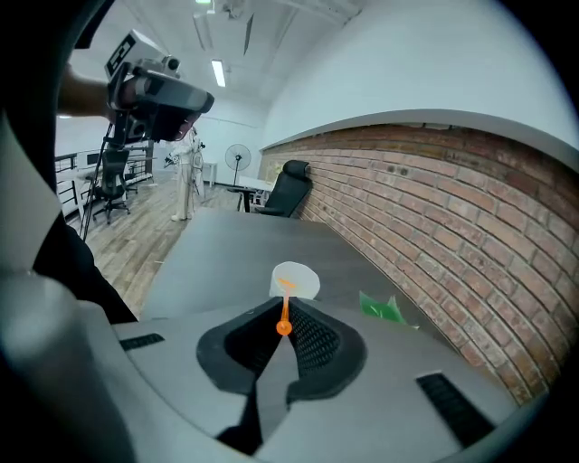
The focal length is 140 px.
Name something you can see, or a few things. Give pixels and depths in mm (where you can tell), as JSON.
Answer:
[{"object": "thin orange star stick", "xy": [284, 311]}, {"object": "cup", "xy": [296, 280], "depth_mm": 308}]

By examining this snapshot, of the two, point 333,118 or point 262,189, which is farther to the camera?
point 262,189

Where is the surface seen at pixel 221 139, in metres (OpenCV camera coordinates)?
(-1.977, -2.633, 3.227)

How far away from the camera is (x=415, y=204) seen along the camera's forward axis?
1.422 feet

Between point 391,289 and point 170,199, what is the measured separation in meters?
3.465

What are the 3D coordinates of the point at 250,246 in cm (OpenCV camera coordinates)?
(-14.2, 5.3, 46.9)

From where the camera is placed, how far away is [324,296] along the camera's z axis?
355mm

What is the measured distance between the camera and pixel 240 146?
11.031 ft

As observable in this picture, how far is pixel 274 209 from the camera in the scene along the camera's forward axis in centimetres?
102.6

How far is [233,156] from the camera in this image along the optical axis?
345.4cm

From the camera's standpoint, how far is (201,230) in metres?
0.465

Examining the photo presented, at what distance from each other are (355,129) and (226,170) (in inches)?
155.15

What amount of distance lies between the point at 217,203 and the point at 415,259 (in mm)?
3038

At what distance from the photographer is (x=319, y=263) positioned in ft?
1.624

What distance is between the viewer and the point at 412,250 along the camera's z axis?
1.426 feet

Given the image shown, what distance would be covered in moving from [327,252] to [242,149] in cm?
403.1

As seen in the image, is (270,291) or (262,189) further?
(262,189)
